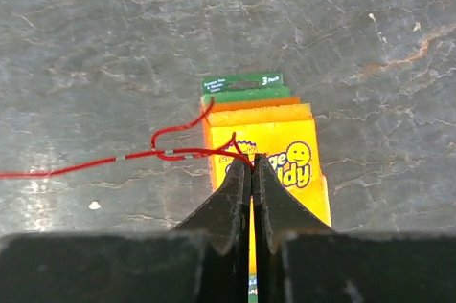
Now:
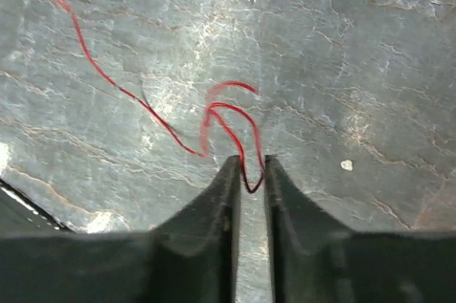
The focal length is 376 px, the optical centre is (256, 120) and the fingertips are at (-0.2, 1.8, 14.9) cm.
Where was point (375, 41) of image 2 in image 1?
[60, 116]
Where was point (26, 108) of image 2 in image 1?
out of view
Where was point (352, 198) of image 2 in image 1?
[112, 225]
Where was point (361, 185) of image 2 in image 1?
[113, 213]
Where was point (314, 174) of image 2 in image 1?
[75, 226]
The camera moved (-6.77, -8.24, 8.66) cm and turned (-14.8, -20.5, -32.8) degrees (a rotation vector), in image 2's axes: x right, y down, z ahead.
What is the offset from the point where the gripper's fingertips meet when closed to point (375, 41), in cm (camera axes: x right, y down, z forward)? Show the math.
Match in image 1: (60, 116)
Lens distortion: small
Corrected for the turn = (60, 116) rotated by (14.8, 20.5, 32.8) degrees = (254, -41)
Parallax in x = 254 - 375 = -121 px
Pixels from centre = 254 - 256 = -2 px
Depth = (focal length * move right - pixels from centre * move ahead) / parallax = (376 * (-6.77) - (-2) * 8.66) / (-121) = (-2545.52 - (-17.32)) / (-121) = -2528.2 / (-121) = 20.9 cm
Right of the camera = (x - centre x) * depth / focal length = (375 - 256) * 20.9 / 376 = 6.6 cm
Down from the camera = (y - centre y) * depth / focal length = (41 - 120) * 20.9 / 376 = -4.4 cm
Offset = (right, down, depth) - fingertips = (6.6, -4.4, 20.9) - (-0.2, 1.8, 14.9) = (6.8, -6.2, 6.0) cm
Between the fingers? no
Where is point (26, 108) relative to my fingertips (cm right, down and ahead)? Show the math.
Match in image 1: out of view, so can't triangulate
Depth by eye ~ 25.0 cm
Right of the camera ~ -15.5 cm
Down from the camera ~ -0.8 cm
Offset = (right, down, depth) - fingertips = (-15.5, -0.8, 25.0) - (-0.2, 1.8, 14.9) = (-15.3, -2.6, 10.1) cm
Between the fingers? no
